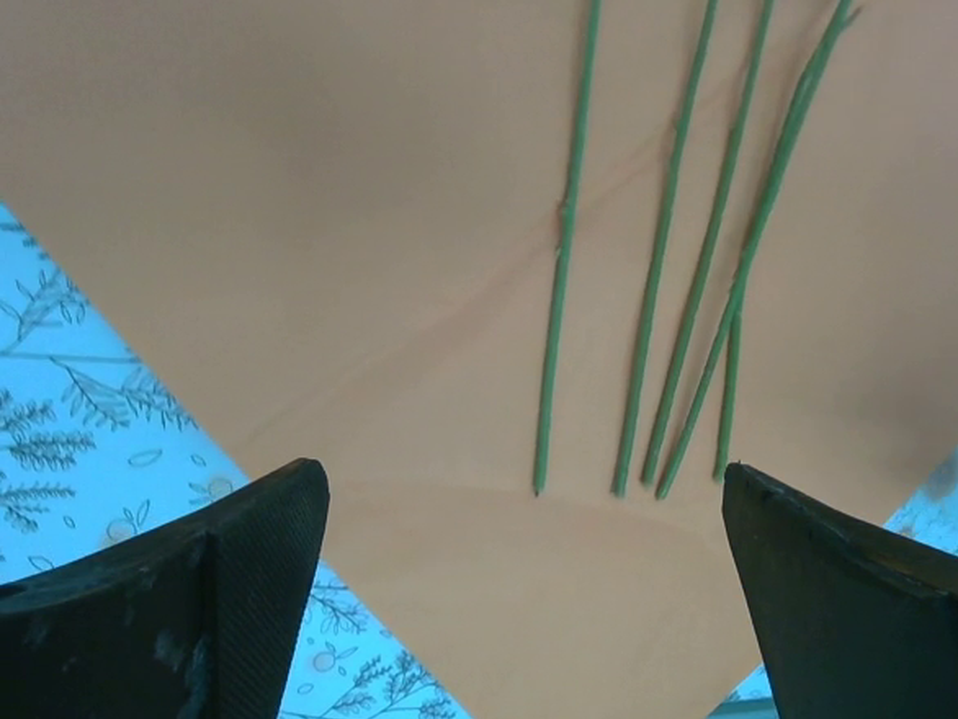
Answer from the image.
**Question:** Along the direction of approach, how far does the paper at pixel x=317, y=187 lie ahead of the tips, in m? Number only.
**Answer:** 0.143

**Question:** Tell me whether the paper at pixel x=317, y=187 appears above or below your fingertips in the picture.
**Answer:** above

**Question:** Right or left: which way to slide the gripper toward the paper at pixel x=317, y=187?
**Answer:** left

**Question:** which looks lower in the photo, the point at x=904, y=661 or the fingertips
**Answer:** the point at x=904, y=661

